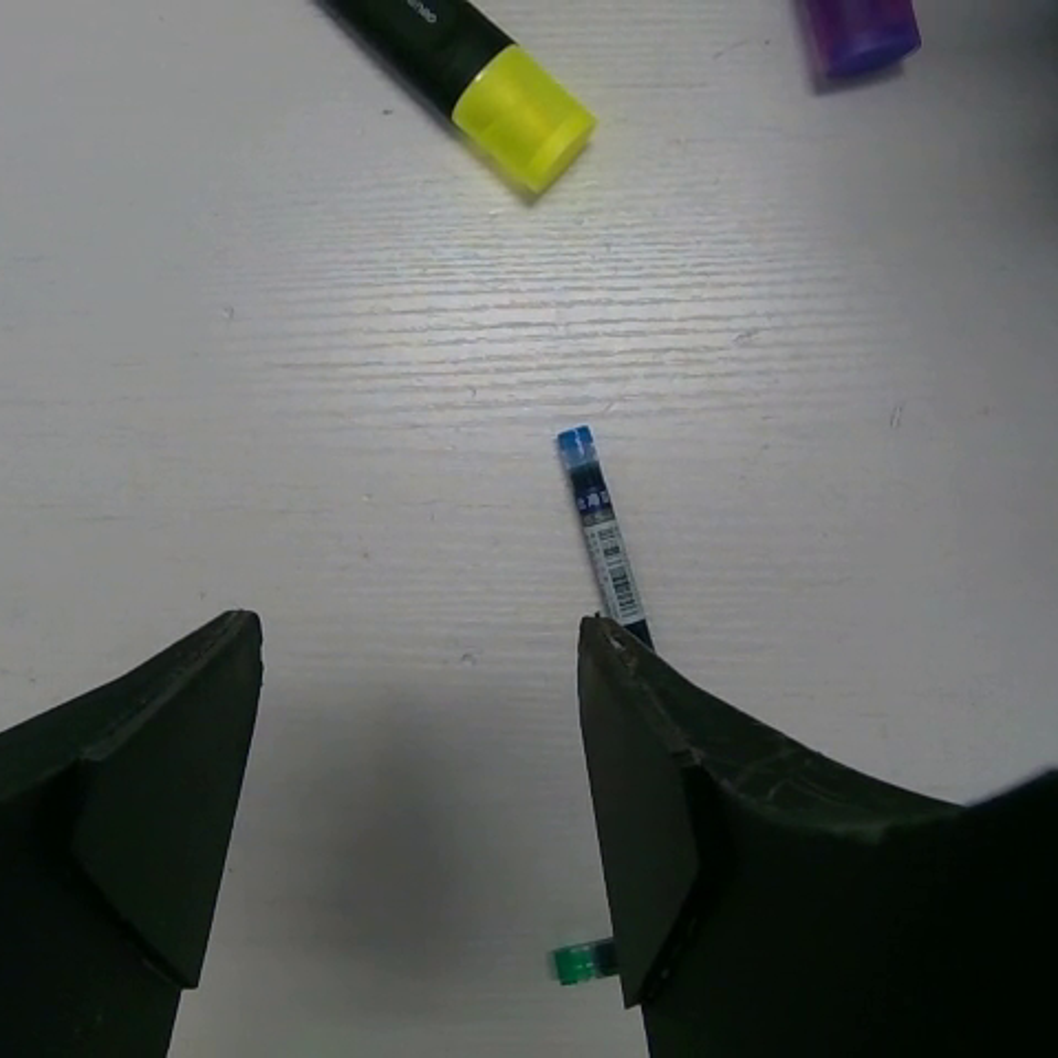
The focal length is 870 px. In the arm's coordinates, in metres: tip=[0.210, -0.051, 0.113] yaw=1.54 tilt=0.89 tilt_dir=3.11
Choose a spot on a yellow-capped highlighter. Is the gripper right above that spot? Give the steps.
Yellow-capped highlighter: pixel (497, 91)
Spot straight below the gripper: (432, 595)
Gap right in the picture ~ 0.018 m
Gap up in the picture ~ 0.139 m
Picture right, in the arm's axes = (cos(yaw), sin(yaw)) = (cos(1.54), sin(1.54)) = (0.031, 1.000)
Picture up, in the arm's axes = (-sin(yaw), cos(yaw)) = (-1.000, 0.031)
Move = gap right * picture right + gap up * picture up = 0.018 * (0.031, 1.000) + 0.139 * (-1.000, 0.031) = (-0.138, 0.022) m
Target = tip + move = (0.210, -0.051) + (-0.138, 0.022) = (0.072, -0.029) m
Length of the move = sqrt((-0.138)**2 + 0.022**2) = 0.140 m
Lined up (within 0.02 m)? 0.140 >= 0.02, so no
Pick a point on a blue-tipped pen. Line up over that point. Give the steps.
Blue-tipped pen: pixel (600, 532)
Spot straight below the gripper: (432, 595)
Gap right in the picture ~ 0.047 m
Gap up in the picture ~ 0.018 m
Picture right, in the arm's axes = (cos(yaw), sin(yaw)) = (cos(1.54), sin(1.54)) = (0.031, 1.000)
Picture up, in the arm's axes = (-sin(yaw), cos(yaw)) = (-1.000, 0.031)
Move = gap right * picture right + gap up * picture up = 0.047 * (0.031, 1.000) + 0.018 * (-1.000, 0.031) = (-0.017, 0.048) m
Target = tip + move = (0.210, -0.051) + (-0.017, 0.048) = (0.193, -0.003) m
Length of the move = sqrt((-0.017)**2 + 0.048**2) = 0.051 m
Already lined up (within 0.02 m)? 0.051 >= 0.02, so no
